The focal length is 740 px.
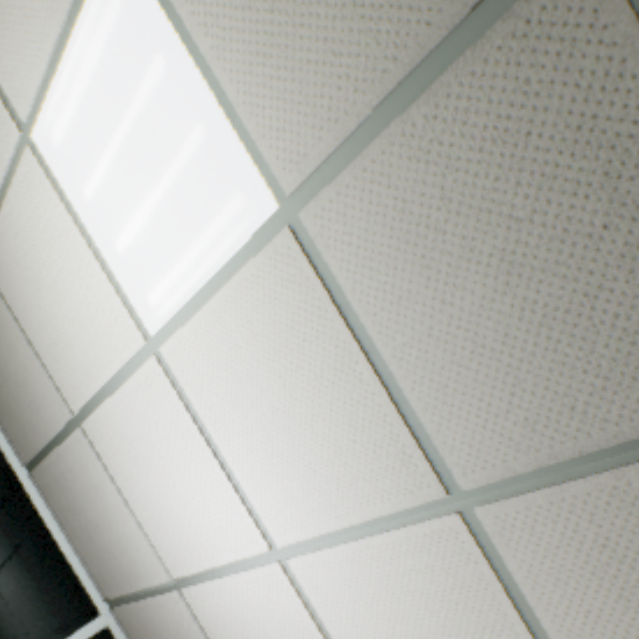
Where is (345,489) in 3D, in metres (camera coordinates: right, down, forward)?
(0.08, 0.59, 2.53)

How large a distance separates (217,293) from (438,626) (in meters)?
1.37

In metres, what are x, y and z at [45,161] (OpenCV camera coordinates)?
(-1.13, -0.63, 3.08)

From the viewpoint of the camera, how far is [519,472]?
2.06m

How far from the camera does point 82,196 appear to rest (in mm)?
2966

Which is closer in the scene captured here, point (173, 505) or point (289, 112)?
point (289, 112)

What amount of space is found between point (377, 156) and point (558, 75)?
48cm

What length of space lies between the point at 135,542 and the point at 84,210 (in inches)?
70.4

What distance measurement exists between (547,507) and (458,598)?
1.70ft

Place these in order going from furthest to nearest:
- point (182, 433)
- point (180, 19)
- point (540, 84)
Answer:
point (182, 433)
point (180, 19)
point (540, 84)

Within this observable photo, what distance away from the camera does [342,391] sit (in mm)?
2392

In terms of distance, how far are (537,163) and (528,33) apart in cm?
25

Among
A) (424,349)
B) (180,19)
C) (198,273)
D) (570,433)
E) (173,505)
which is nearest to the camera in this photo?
(570,433)

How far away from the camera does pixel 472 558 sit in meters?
2.26

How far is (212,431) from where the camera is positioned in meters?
2.93

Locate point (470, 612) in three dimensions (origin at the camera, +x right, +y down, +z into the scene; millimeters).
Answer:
(480, 944, 2341)

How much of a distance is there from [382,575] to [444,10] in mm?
1709

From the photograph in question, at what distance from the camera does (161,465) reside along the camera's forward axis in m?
3.29

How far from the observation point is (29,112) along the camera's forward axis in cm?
302

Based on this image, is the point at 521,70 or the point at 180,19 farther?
the point at 180,19

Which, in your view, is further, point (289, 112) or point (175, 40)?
point (175, 40)

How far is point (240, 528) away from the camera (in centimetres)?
304

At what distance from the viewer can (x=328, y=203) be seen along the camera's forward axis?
2194mm
